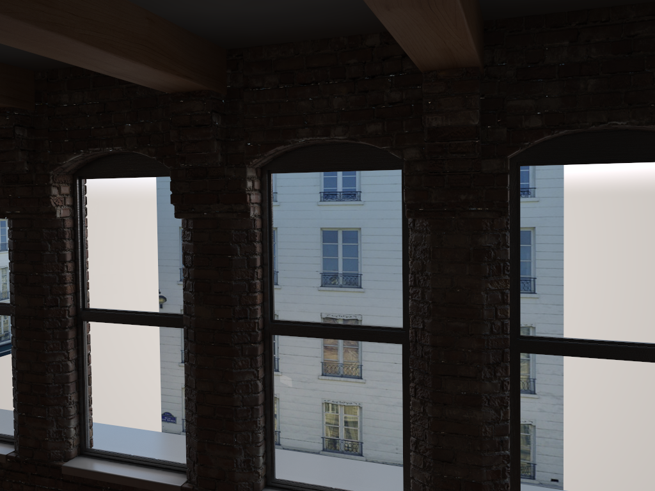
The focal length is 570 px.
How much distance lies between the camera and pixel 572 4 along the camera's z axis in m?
2.64

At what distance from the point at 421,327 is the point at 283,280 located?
92 cm

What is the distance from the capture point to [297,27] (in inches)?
116

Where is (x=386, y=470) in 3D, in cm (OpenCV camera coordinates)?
(34, 148, 333)

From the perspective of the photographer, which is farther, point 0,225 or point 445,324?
point 0,225

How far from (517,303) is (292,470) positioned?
1.73 meters

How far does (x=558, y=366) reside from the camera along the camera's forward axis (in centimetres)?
300

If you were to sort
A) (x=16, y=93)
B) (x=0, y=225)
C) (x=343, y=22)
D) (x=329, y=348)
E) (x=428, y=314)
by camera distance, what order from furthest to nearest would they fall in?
(x=0, y=225) > (x=16, y=93) > (x=329, y=348) > (x=428, y=314) > (x=343, y=22)

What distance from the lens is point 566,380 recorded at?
299 cm

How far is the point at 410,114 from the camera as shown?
3001mm

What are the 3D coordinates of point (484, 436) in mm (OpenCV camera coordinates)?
(829, 1149, 2990)

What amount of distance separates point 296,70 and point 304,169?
592mm

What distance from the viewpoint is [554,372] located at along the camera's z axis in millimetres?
3011

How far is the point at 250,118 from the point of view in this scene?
3.31 meters

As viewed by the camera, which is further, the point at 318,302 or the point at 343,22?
the point at 318,302

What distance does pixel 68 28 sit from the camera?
2.19 meters

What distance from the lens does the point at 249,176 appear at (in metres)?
3.36

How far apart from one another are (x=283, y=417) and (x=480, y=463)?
1.21 m

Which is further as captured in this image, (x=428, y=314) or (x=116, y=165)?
(x=116, y=165)

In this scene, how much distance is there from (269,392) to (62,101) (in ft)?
7.69

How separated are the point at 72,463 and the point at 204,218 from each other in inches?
79.7

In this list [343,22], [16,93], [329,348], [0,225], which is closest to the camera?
[343,22]

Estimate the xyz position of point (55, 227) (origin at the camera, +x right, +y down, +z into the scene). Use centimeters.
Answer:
(-188, 6, 392)
